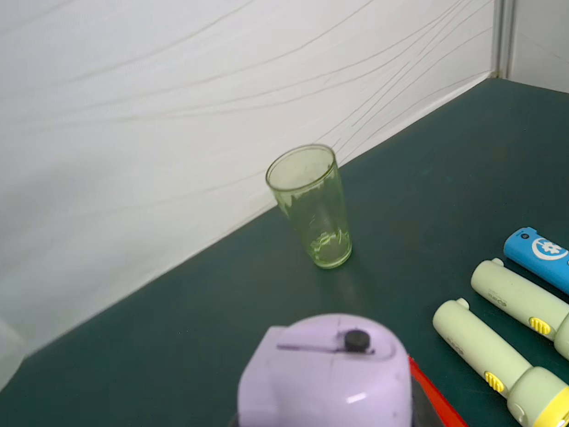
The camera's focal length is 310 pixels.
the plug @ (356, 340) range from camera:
7.4 centimetres
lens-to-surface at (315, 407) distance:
6.4 centimetres
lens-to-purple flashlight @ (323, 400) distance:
6.4 centimetres
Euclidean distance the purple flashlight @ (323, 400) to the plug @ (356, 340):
1.6 centimetres
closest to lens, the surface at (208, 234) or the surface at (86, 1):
the surface at (86, 1)
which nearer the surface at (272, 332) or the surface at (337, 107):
the surface at (272, 332)
